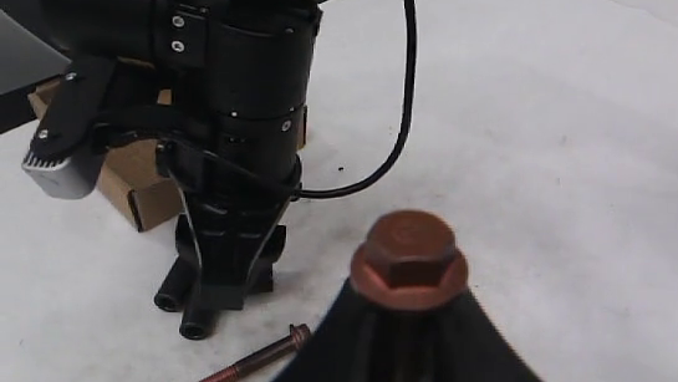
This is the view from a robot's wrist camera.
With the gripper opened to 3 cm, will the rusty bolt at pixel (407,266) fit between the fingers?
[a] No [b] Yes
b
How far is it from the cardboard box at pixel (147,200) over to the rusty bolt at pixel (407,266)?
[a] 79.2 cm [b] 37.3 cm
b
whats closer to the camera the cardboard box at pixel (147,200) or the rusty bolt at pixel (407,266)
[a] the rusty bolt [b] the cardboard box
a
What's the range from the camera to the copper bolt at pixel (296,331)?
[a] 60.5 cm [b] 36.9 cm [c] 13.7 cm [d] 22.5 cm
b
